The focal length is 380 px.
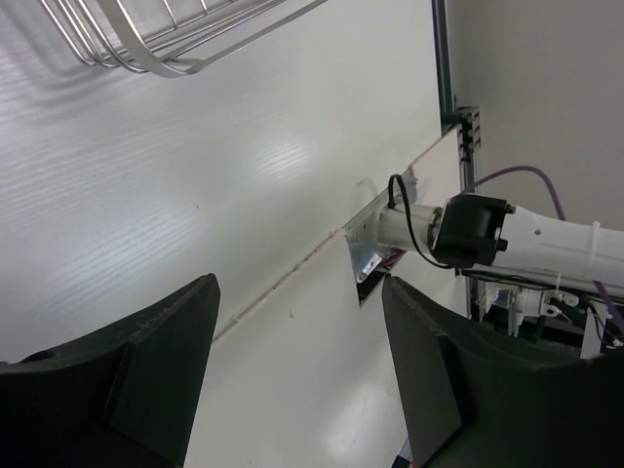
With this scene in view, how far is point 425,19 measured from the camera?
1.949 feet

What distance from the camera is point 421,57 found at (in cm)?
59.9

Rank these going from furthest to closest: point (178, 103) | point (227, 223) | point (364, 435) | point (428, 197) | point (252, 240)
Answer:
point (428, 197) → point (364, 435) → point (252, 240) → point (227, 223) → point (178, 103)

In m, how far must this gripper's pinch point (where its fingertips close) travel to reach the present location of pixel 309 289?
0.29

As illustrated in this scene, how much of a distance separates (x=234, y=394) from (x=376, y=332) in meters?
0.28

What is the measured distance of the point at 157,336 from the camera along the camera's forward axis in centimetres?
9.1

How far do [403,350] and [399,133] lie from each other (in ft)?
1.67

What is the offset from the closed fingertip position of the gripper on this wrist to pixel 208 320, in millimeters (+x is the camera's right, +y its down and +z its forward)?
(-31, 12, -15)

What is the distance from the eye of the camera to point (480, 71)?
809 millimetres

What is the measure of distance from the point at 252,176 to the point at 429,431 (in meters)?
0.30

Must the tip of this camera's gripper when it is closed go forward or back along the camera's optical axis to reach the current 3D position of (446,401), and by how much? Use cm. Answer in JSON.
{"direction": "back", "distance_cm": 7.2}

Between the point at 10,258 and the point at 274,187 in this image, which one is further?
the point at 274,187

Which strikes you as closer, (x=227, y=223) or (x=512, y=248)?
(x=227, y=223)

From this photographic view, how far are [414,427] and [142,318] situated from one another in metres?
0.08

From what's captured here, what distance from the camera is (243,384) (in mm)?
378

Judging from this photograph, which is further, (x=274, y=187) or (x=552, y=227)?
(x=552, y=227)

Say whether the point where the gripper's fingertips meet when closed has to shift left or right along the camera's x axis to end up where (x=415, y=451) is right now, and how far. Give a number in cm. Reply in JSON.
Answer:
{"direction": "right", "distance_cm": 3.4}

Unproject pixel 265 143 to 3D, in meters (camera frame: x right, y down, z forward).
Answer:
(-0.048, -0.087, 0.365)

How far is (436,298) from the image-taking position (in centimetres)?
78.0

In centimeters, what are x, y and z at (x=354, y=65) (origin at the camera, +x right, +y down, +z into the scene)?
(4.7, -20.5, 46.2)

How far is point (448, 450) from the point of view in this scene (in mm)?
78

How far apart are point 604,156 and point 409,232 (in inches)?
20.87

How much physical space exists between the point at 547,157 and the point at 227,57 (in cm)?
75.6

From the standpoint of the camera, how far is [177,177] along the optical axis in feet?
0.97

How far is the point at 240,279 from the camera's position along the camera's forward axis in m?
0.36

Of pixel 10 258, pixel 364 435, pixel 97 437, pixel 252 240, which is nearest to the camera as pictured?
pixel 97 437

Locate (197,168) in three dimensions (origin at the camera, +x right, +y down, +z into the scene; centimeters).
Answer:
(-9.6, -5.4, 30.9)
